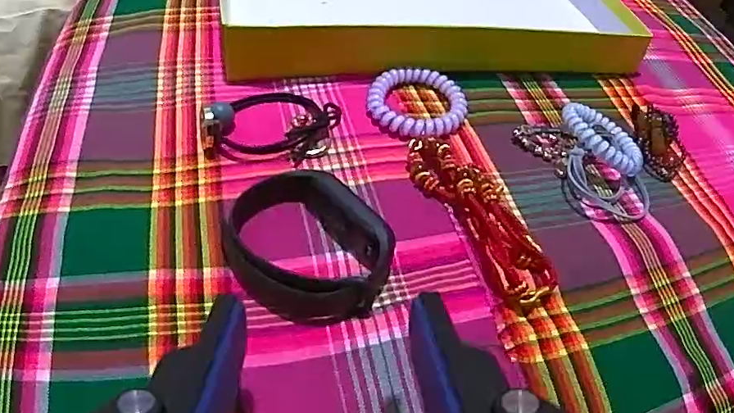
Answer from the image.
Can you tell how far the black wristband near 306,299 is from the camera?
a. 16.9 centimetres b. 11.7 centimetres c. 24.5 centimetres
a
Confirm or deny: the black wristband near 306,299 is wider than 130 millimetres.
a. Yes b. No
b
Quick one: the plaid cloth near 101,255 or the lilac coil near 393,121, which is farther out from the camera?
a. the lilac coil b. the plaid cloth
a
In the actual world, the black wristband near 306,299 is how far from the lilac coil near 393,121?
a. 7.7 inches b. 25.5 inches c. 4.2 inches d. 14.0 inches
c
